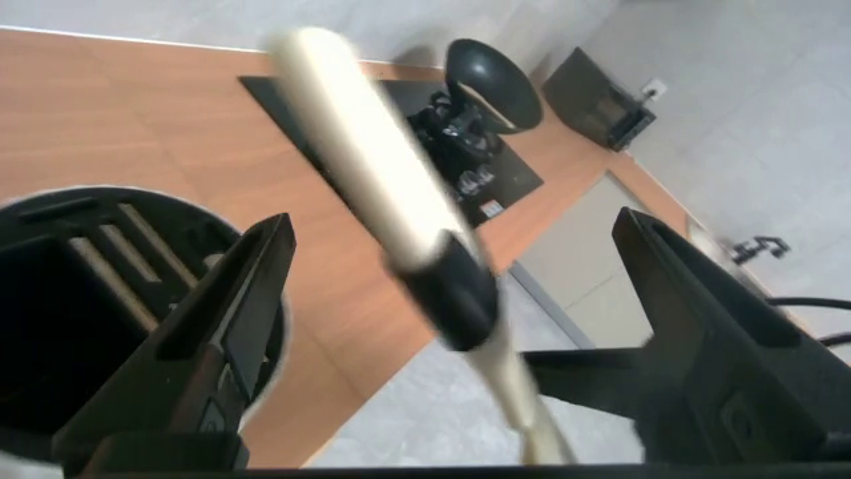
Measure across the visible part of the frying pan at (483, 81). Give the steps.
Actual span: about 25.1 cm
Edges: (448, 52), (535, 125)
Span in pixels = sqrt((535 - 448)^2 + (125 - 52)^2) = 114 px
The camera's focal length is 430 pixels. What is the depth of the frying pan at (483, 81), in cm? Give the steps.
Distance = focal length * actual span / span in pixels = 430 * 25.1 / 114 = 94.7 cm
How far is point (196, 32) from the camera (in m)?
0.645
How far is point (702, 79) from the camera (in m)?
1.773
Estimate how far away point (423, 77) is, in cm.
109.7
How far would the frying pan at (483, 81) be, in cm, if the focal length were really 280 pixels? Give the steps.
Distance = focal length * actual span / span in pixels = 280 * 25.1 / 114 = 61.6 cm
